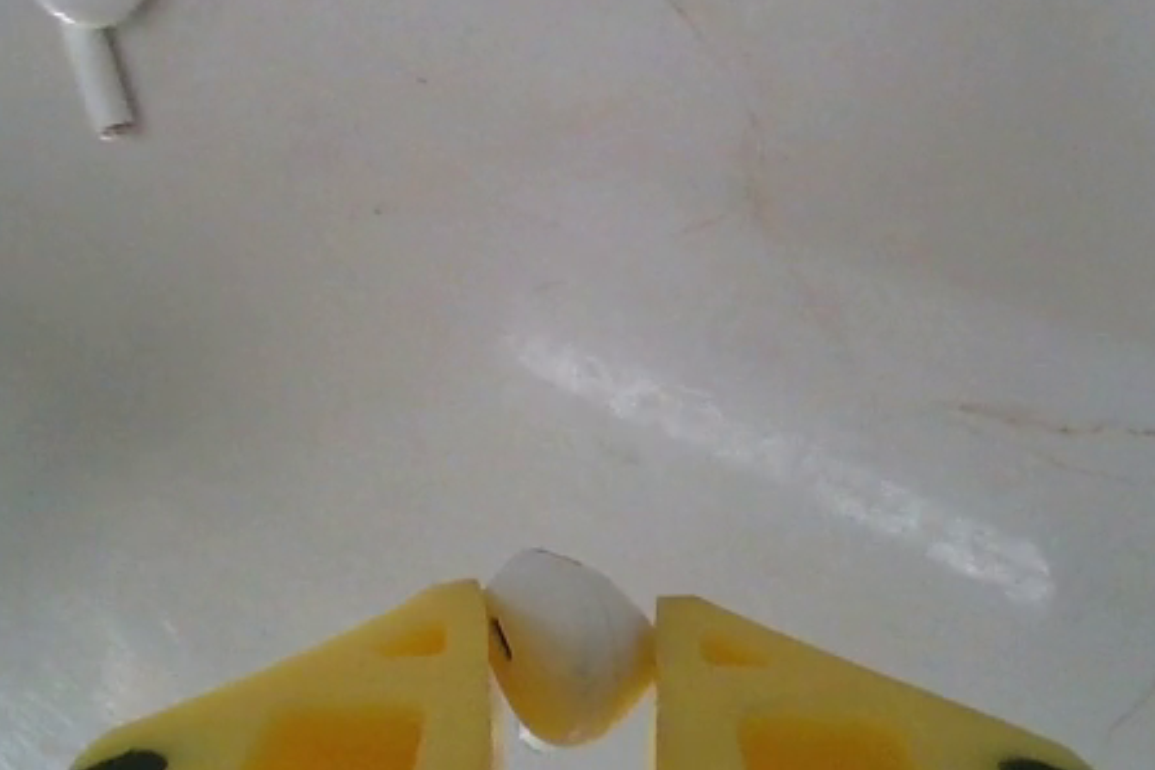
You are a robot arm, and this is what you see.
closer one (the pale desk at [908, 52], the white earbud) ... the white earbud
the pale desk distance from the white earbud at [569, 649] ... 8 centimeters
